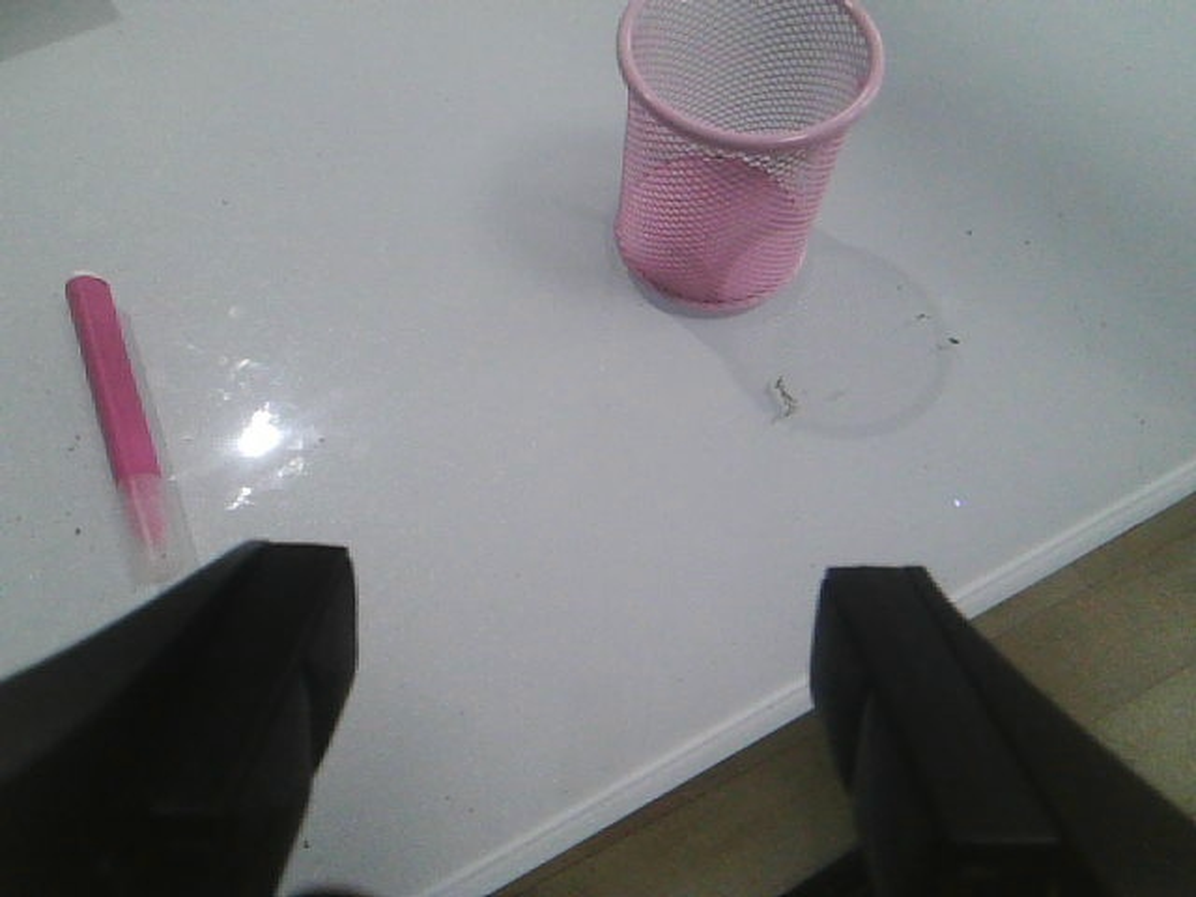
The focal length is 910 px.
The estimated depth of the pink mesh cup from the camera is 36.1 centimeters.
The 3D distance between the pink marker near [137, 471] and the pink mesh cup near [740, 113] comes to 26.0 centimeters.
